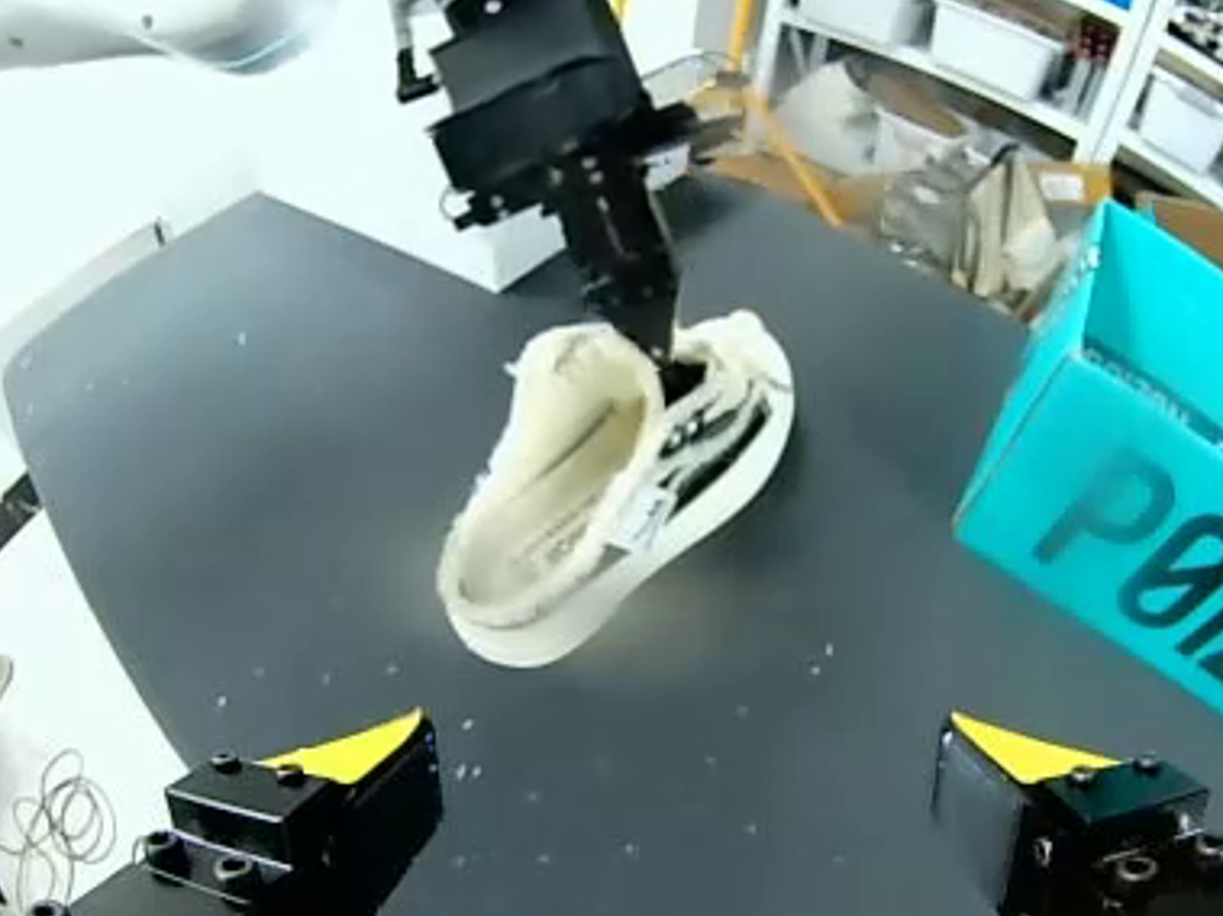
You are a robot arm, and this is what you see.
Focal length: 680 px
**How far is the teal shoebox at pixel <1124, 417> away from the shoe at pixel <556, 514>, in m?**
0.29 m

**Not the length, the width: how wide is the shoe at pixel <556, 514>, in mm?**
127 mm

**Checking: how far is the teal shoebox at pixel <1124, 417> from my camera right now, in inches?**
11 in

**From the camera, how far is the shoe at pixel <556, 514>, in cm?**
35 cm

